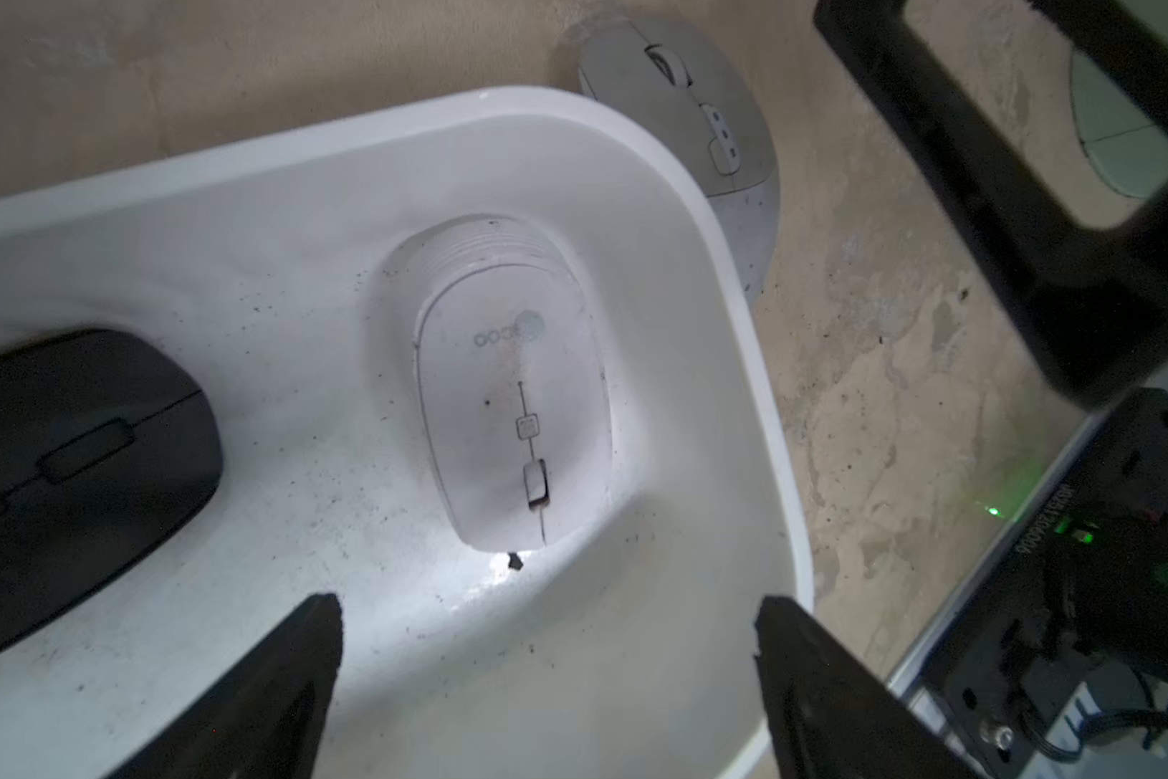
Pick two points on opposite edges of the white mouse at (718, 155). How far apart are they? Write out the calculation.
Physical size ≈ 8.1 cm
Edges: (615, 25), (777, 229)
Apparent size = √((777 - 615)² + (229 - 25)²) = 260 px
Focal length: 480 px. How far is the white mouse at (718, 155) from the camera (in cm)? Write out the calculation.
Distance from the camera = focal length · physical size / apparent size = 480 · 8.1 / 260 = 15.0 cm
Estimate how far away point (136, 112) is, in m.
0.129
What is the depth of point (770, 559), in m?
0.127
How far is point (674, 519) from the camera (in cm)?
16.7
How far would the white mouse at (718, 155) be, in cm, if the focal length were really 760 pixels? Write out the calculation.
Distance from the camera = focal length · physical size / apparent size = 760 · 8.1 / 260 = 23.7 cm
